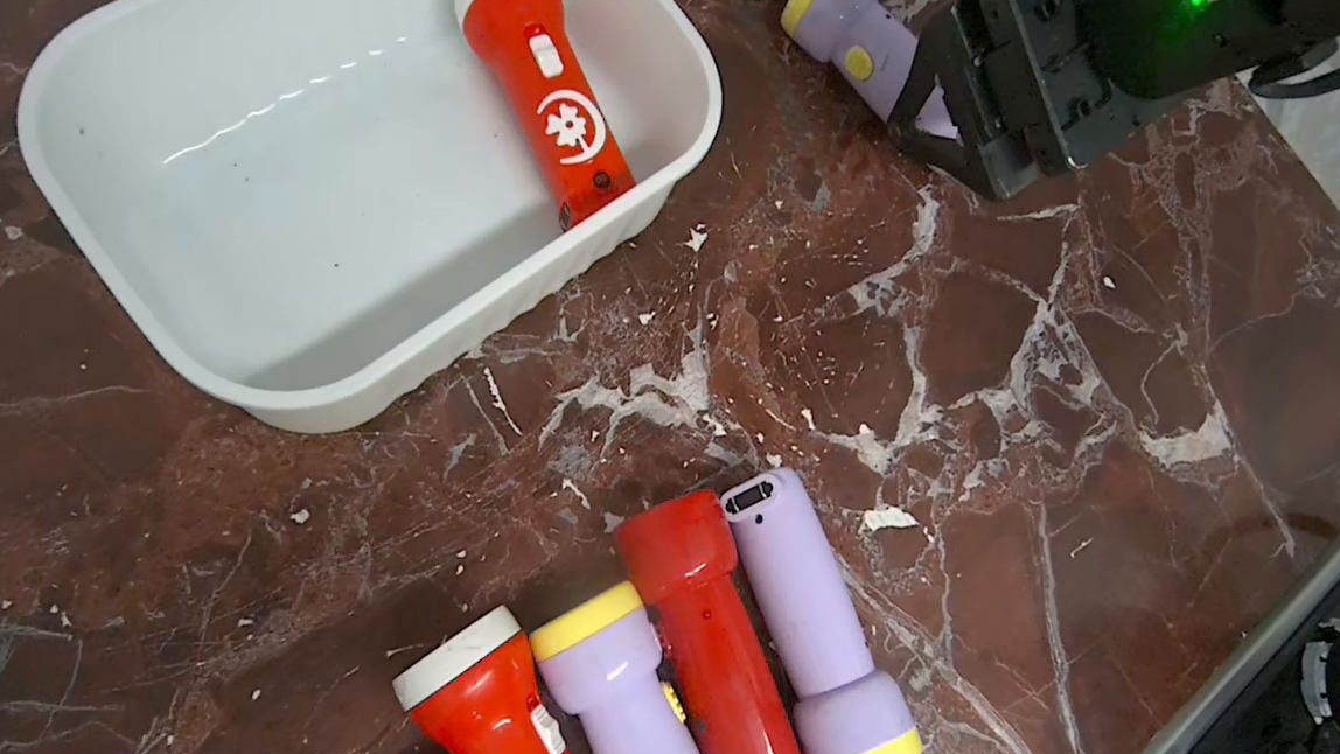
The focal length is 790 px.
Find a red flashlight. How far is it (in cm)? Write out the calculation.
Location: (672, 543)
Edge pixels: (679, 680), (763, 647)
Size in the image = sqrt((763 - 679)^2 + (680 - 647)^2) = 90 px
True size: about 3.5 cm
Distance from the camera = focal length * true size / size in the image = 790 * 3.5 / 90 = 30.7 cm
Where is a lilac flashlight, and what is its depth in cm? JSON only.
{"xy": [852, 718], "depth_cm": 30.0}
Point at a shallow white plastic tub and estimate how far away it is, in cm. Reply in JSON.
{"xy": [276, 149], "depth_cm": 34.7}
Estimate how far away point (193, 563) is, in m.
0.300
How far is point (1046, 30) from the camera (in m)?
0.257
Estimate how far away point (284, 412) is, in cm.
26.4
